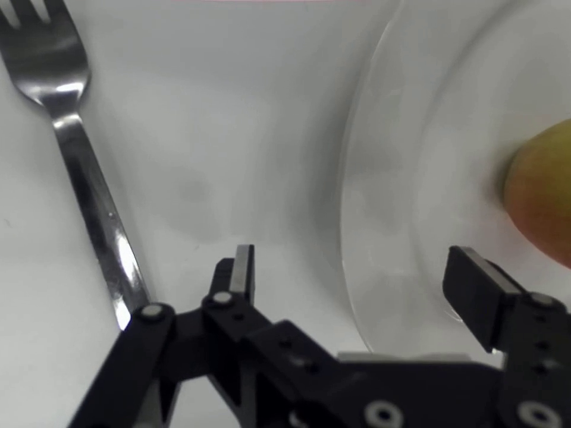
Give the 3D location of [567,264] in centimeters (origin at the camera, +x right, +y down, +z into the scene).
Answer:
(12.0, 2.1, 17.9)

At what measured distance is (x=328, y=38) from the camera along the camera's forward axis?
16.4cm

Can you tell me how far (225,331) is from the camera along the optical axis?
0.102 meters

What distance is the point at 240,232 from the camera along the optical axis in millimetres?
173

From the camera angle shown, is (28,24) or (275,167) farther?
(275,167)

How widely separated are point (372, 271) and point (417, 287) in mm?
29

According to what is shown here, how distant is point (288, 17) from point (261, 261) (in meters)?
0.100

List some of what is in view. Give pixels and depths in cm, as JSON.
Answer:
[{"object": "fork", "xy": [90, 190], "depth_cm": 14.5}]

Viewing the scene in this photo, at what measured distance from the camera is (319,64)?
0.165m

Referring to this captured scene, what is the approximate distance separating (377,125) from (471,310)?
8.1 cm

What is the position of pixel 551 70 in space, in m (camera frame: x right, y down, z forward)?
(0.126, -0.068, 0.199)

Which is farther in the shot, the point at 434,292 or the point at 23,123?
the point at 434,292

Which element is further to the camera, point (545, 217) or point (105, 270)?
point (545, 217)

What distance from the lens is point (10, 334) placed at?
153 mm

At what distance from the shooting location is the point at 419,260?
20.0 cm

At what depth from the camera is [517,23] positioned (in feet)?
0.605

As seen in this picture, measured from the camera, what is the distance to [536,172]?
180 millimetres
